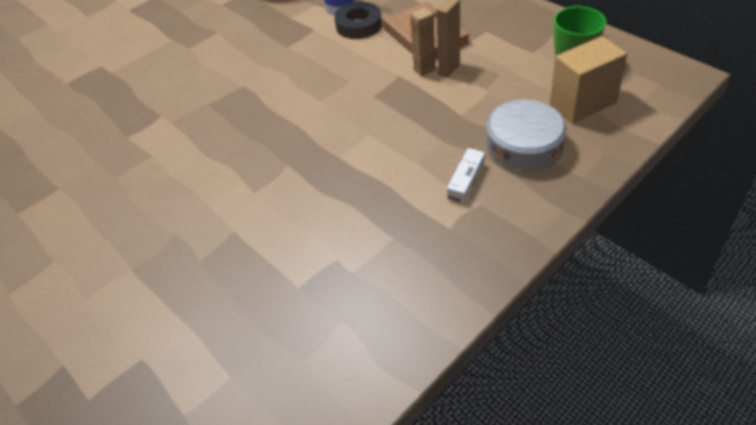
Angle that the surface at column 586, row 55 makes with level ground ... 0°
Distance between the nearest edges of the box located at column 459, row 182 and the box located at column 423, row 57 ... 6.2 inches
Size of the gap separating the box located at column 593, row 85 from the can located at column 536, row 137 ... 0.9 inches
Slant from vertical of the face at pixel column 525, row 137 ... 90°
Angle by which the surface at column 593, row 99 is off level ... 90°
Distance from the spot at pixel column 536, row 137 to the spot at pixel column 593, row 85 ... 3.8 inches
